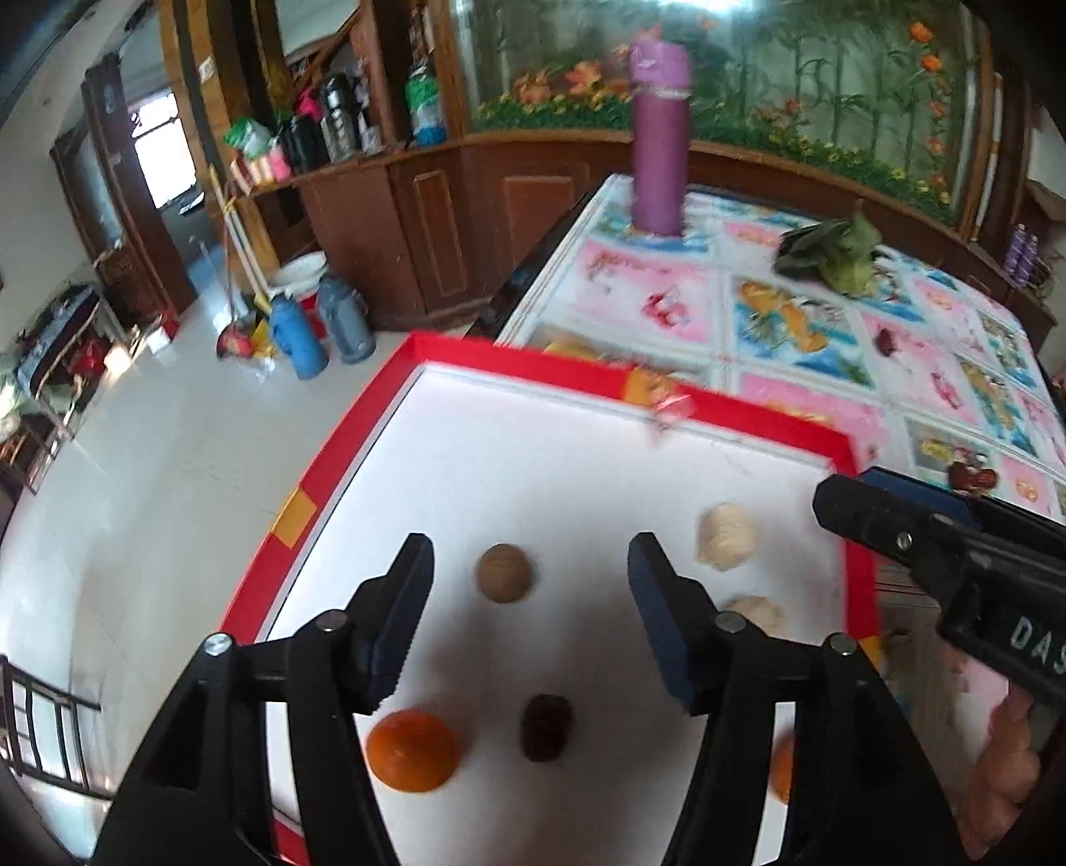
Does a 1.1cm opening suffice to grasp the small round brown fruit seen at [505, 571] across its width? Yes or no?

no

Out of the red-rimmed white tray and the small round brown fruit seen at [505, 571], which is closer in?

the small round brown fruit

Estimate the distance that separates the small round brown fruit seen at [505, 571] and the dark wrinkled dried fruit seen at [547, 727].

roughly 6.0cm

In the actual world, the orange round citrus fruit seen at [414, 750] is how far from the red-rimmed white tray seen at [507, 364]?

roughly 18.9cm

